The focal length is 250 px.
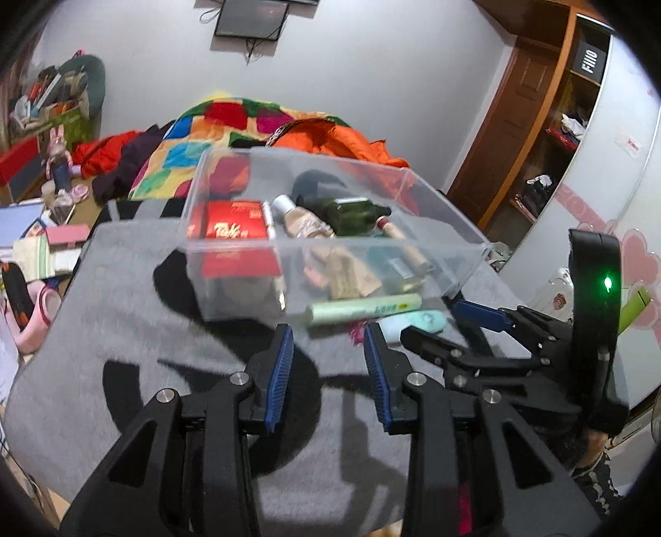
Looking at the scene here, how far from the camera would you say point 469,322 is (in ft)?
0.771

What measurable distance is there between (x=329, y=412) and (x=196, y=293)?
0.367ft

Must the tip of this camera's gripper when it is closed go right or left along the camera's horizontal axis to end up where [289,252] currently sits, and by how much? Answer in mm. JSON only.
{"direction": "left", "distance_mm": 23}

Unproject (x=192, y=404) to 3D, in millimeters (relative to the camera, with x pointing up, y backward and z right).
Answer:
(-45, -65, -45)

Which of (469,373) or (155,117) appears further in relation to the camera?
(155,117)

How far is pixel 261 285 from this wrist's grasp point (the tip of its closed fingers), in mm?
55

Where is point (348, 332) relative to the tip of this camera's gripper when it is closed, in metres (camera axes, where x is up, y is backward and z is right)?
(-0.016, -0.059, 0.014)

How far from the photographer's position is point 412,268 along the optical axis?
0.192m

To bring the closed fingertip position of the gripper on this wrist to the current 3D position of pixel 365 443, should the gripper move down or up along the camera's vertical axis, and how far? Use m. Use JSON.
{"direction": "down", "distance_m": 0.072}

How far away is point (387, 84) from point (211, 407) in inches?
80.76

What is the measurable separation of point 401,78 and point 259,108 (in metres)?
1.362

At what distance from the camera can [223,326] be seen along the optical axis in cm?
16.2

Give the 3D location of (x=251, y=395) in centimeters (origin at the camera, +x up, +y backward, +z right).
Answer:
(-4.2, -7.1, -2.6)

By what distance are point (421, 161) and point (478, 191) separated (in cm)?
60.6

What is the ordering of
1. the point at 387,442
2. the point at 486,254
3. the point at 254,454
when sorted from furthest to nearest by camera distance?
the point at 486,254 > the point at 387,442 > the point at 254,454

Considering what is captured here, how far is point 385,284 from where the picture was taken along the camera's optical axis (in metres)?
0.197

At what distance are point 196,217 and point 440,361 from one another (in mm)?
188

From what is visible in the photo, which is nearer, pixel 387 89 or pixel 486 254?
pixel 486 254

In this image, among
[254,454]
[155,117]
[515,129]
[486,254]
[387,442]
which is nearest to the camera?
[254,454]

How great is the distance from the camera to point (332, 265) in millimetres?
162

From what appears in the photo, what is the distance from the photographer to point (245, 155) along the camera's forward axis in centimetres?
23.5

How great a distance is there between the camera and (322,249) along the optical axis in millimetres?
149

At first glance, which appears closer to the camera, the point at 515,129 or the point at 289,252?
the point at 289,252

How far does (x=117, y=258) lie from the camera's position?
172 mm

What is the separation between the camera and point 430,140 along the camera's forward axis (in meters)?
1.956

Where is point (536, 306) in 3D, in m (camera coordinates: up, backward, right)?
(-0.137, -0.657, 0.708)

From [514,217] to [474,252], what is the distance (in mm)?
1556
